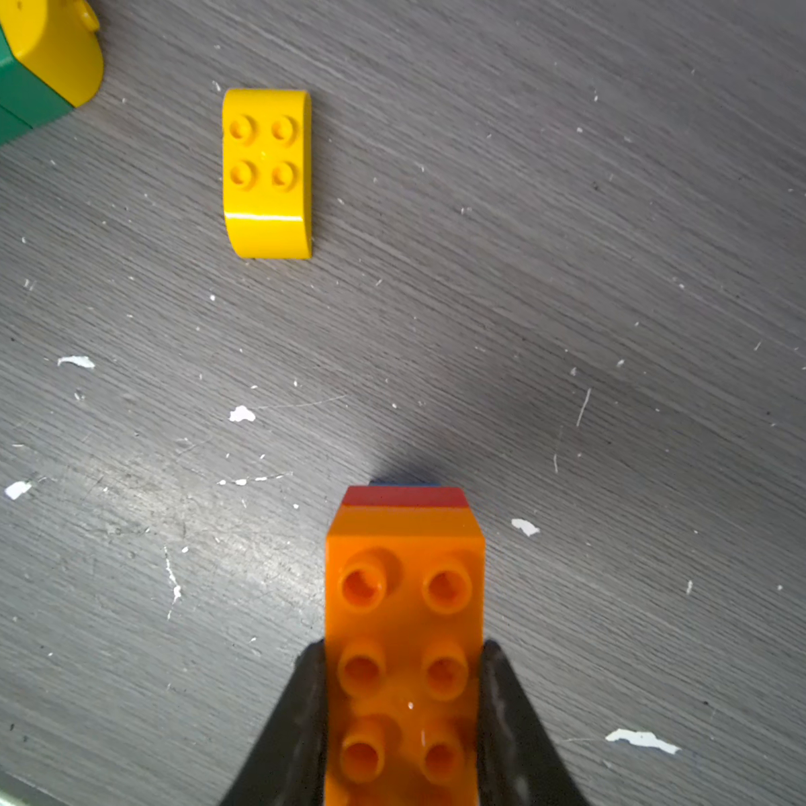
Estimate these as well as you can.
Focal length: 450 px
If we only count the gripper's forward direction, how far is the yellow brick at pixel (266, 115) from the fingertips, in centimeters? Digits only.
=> 13.9
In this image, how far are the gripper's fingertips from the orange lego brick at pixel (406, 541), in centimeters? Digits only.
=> 2.9
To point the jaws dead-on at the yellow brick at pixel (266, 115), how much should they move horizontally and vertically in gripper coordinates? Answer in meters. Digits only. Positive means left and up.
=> 0.056, 0.104
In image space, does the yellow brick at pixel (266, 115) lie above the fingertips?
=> yes
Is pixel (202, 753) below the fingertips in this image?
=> yes
